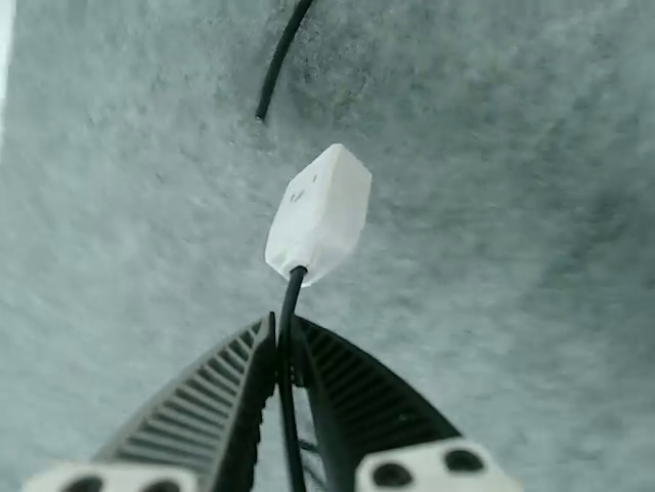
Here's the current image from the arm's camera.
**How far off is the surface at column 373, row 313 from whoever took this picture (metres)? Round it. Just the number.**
0.24

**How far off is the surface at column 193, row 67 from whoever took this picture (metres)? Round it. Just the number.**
0.23

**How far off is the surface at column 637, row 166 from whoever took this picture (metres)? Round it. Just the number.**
0.19

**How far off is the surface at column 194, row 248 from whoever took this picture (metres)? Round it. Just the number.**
0.26

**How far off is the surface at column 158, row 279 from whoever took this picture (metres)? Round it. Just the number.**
0.28

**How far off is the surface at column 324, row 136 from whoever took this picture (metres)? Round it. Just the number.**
0.23

